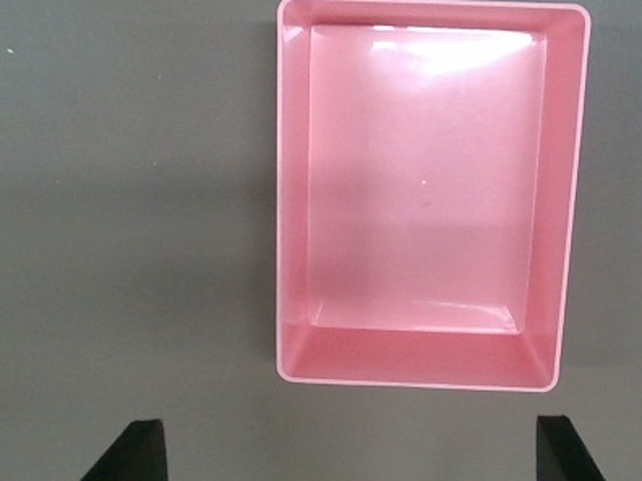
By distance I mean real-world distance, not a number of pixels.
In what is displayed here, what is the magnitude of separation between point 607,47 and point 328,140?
273 mm

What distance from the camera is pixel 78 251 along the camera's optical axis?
2.160 ft

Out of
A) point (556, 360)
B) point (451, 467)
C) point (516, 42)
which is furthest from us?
point (451, 467)

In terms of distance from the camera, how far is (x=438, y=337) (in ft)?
2.024

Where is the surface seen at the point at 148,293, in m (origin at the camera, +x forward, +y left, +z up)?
(0.660, 0.172, -0.053)

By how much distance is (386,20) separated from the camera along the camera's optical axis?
1.772 ft

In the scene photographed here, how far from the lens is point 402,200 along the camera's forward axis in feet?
1.970

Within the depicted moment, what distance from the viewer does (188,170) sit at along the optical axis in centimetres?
62.2

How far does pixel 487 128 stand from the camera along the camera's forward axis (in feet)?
1.876

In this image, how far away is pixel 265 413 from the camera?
67.6 cm

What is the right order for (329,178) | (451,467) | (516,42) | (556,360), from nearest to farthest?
(556,360), (516,42), (329,178), (451,467)

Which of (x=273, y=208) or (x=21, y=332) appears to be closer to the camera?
(x=273, y=208)

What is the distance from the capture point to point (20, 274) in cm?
67.3

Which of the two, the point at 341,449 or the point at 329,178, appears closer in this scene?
the point at 329,178

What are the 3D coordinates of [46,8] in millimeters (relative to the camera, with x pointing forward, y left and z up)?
(602, 255, 217)

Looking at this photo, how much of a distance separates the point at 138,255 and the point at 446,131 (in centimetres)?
32.8

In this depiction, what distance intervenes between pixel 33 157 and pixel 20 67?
87mm

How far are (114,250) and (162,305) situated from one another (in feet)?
0.239

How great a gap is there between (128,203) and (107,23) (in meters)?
0.171

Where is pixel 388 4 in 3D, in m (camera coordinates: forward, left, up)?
(0.476, -0.052, 0.185)

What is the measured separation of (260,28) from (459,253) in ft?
0.936

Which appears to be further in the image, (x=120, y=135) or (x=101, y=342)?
(x=101, y=342)

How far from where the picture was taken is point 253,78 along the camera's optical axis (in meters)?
0.592
